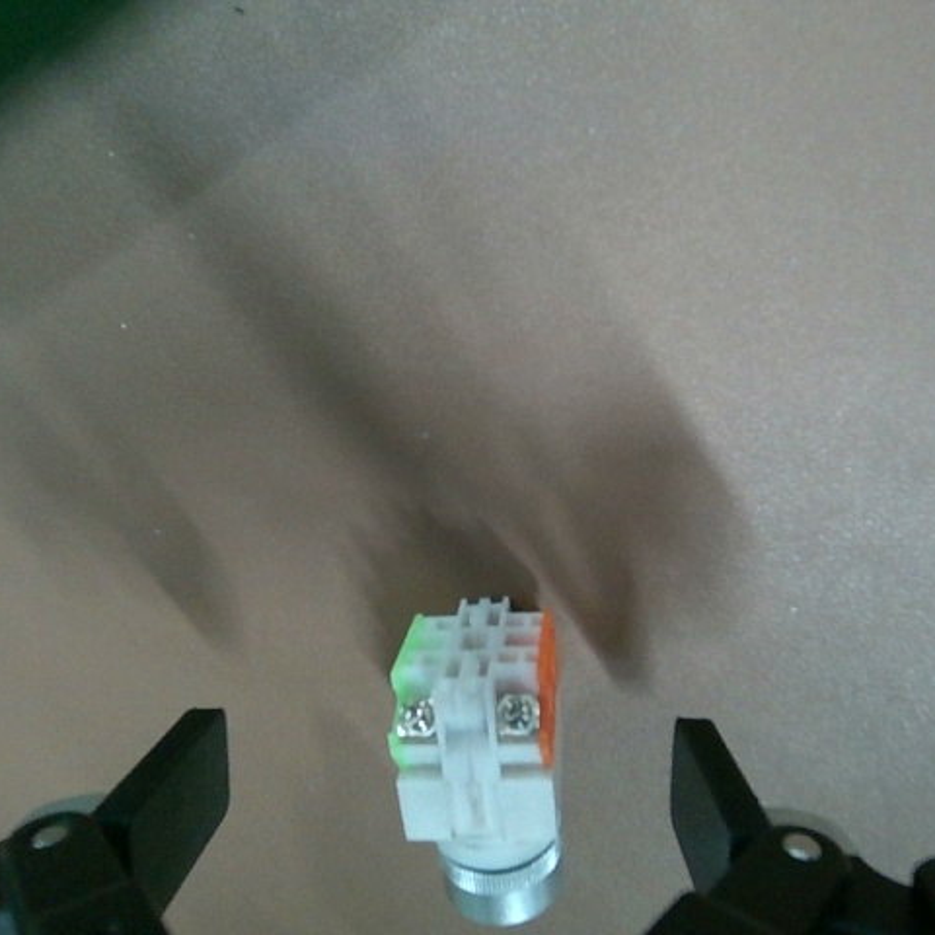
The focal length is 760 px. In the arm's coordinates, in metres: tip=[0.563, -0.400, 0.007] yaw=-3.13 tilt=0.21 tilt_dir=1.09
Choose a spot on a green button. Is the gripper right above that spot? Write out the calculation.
Green button: pixel (478, 750)
Where the gripper would land: (451, 761)
Error right in the image: about 0.009 m
Error up in the image: about 0.019 m
Image right, in the arm's axes = (cos(yaw), sin(yaw)) = (cos(-3.13), sin(-3.13)) = (-1.000, -0.012)
Image up, in the arm's axes = (-sin(yaw), cos(yaw)) = (0.012, -1.000)
Move = error right * image right + error up * image up = 0.009 * (-1.000, -0.012) + 0.019 * (0.012, -1.000) = (-0.009, -0.019) m
Target = tip + move = (0.563, -0.400) + (-0.009, -0.019) = (0.554, -0.419) m
Length of the move = sqrt((-0.009)^2 + (-0.019)^2) = 0.021 m
Lined up (within 0.02 m)? 0.021 >= 0.02, so no
